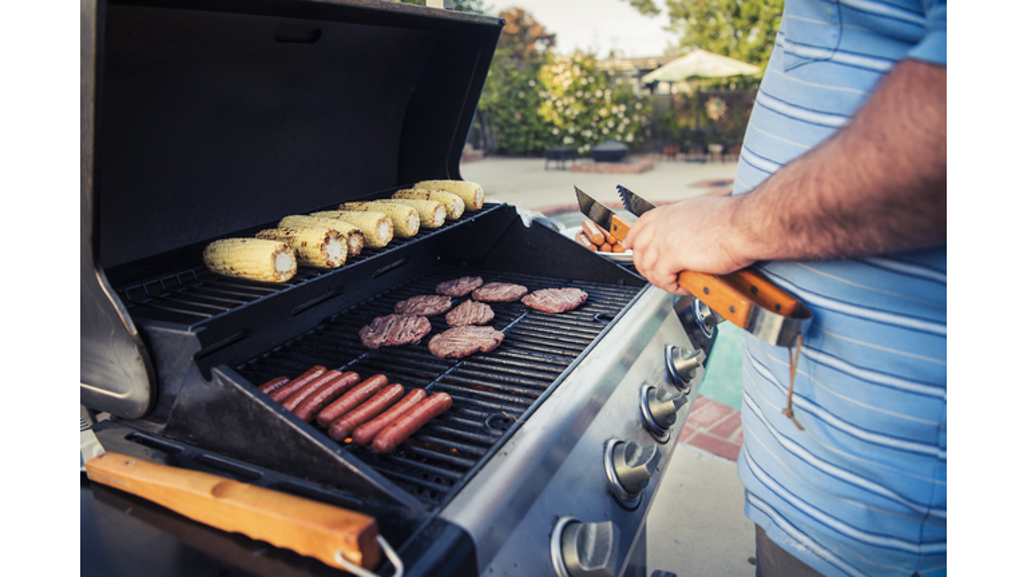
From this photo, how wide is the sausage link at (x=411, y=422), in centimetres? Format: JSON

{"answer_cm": 2.9}

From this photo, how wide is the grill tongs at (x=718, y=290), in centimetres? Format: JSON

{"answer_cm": 8.1}

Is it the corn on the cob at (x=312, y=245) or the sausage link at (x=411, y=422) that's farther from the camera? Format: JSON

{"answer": "corn on the cob"}

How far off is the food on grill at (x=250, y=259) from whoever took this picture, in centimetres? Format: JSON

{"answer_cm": 100.0}

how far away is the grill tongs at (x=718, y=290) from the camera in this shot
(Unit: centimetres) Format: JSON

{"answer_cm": 79.7}

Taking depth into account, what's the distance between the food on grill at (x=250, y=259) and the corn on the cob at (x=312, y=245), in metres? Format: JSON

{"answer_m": 0.100}

